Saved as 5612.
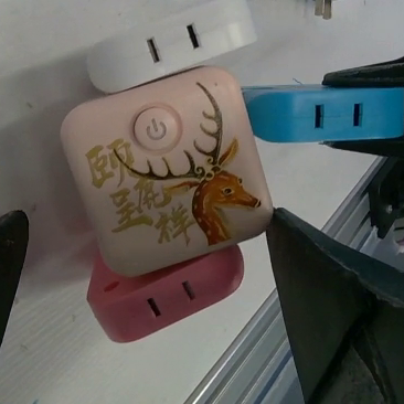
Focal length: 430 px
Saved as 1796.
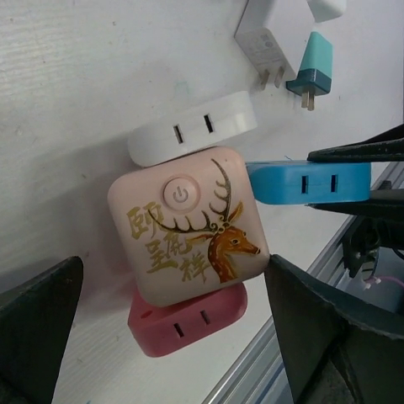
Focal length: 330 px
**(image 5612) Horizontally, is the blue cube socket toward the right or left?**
right

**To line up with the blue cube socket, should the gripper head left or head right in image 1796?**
right

